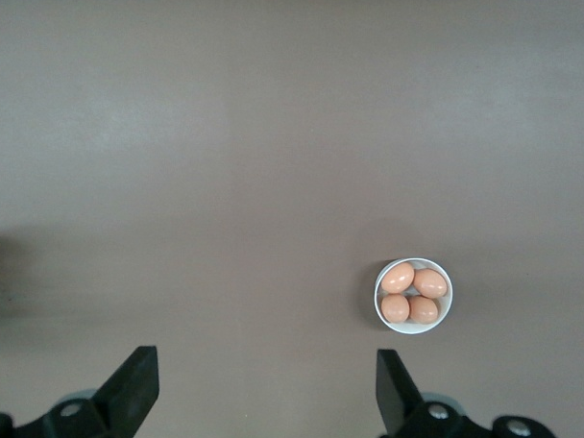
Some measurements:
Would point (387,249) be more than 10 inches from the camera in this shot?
yes
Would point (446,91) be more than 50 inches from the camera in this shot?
no
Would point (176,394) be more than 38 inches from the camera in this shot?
no
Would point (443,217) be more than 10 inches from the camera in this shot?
yes
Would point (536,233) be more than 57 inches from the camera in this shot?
no
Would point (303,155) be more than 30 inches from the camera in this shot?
no
